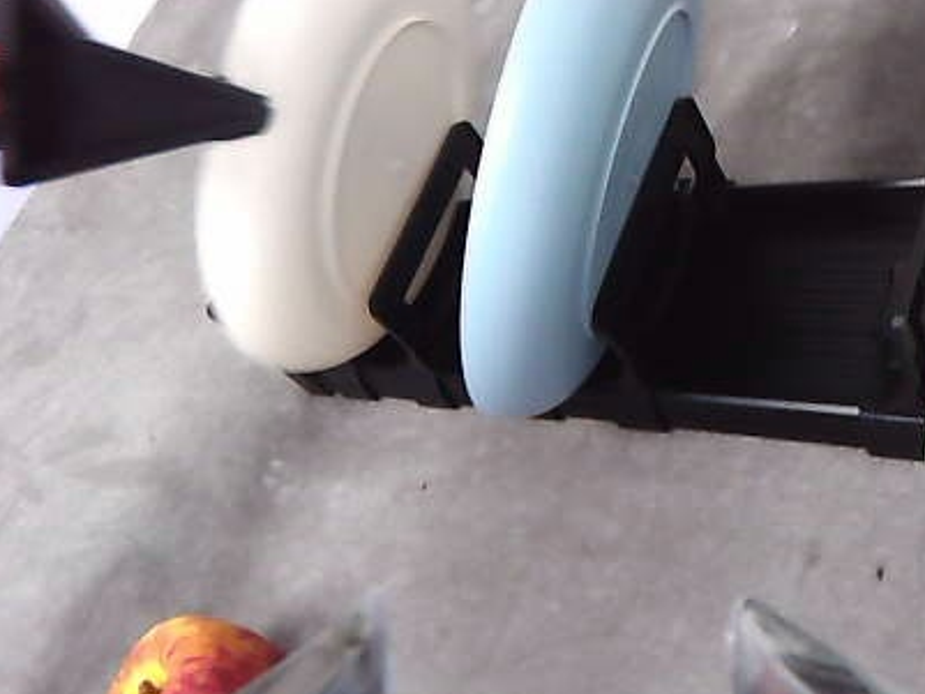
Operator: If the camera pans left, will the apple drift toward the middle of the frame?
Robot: yes
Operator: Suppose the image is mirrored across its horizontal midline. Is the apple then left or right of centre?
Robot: left
